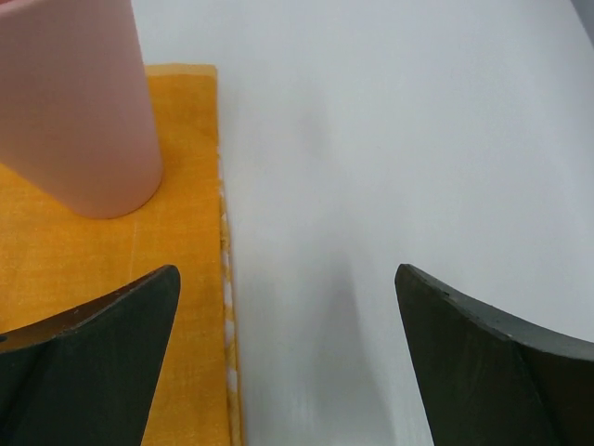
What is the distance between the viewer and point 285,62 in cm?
26.9

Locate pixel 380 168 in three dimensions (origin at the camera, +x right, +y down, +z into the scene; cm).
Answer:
(5.5, -3.7, 23.6)

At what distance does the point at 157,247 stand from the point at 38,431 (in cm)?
13.1

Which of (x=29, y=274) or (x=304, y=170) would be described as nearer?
(x=29, y=274)

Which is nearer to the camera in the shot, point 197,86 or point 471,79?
point 197,86

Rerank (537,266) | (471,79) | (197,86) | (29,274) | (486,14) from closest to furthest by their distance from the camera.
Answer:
(29,274) → (537,266) → (197,86) → (471,79) → (486,14)

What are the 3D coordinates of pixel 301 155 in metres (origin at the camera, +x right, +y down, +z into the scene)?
(0.003, -0.045, 0.234)

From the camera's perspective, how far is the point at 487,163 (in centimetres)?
24.9

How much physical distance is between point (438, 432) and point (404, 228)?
0.127 meters

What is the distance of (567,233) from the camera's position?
231mm

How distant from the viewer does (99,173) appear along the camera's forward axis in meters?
0.158

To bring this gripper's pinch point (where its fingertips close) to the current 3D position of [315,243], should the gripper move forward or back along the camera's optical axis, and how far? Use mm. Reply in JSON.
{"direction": "forward", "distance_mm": 59}

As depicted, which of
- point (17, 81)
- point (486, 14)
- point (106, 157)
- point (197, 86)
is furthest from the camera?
point (486, 14)

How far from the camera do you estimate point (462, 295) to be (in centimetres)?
11.3

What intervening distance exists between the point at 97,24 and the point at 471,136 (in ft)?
0.778

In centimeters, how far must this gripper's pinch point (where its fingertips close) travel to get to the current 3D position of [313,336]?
5.3

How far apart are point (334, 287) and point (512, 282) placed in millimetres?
107

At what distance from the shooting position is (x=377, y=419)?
17.3 cm

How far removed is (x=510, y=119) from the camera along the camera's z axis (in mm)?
270

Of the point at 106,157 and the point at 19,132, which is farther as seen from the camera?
the point at 106,157

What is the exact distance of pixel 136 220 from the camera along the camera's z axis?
20.0 cm

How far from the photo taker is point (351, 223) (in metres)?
0.217

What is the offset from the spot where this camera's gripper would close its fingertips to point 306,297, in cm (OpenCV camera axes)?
(0.9, 1.8, 4.6)

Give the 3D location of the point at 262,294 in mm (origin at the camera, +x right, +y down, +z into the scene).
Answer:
(-18, 36, 193)

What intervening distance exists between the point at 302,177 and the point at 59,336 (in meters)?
0.167

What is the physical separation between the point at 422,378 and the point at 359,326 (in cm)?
6.9

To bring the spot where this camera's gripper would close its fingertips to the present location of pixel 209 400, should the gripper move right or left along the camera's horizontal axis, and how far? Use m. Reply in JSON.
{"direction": "left", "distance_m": 0.036}
